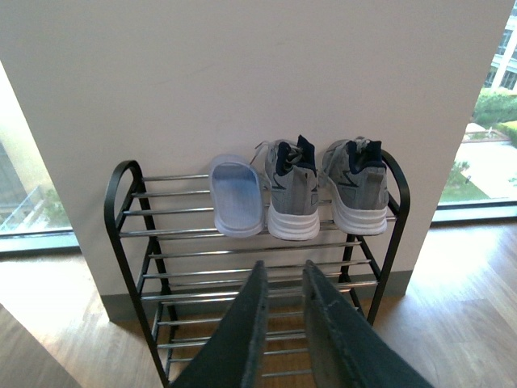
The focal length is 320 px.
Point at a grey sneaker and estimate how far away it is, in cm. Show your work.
Position in the image: (354, 169)
Edge pixels: (350, 140), (358, 235)
Apparent span = sqrt((358 - 350)**2 + (235 - 140)**2) = 95 px
Actual span ~ 15.9 cm
Depth = focal length * actual span / apparent span = 320 * 15.9 / 95 = 53.6 cm
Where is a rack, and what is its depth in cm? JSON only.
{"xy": [157, 224], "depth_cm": 74.9}
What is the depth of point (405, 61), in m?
0.584
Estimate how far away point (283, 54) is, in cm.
55.8
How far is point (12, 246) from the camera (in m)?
1.252
